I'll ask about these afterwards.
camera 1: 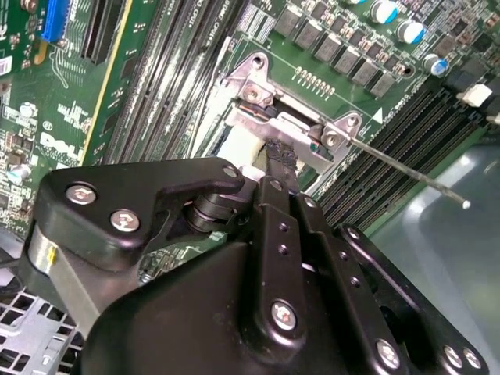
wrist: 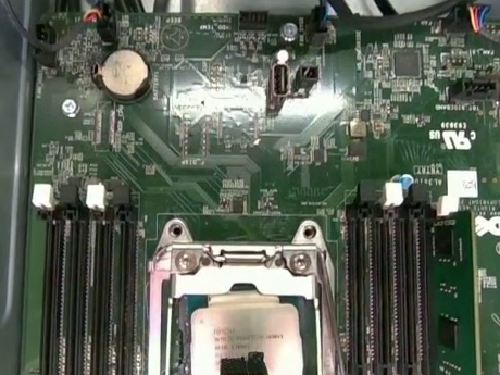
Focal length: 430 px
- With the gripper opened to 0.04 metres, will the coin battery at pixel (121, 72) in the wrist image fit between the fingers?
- Yes
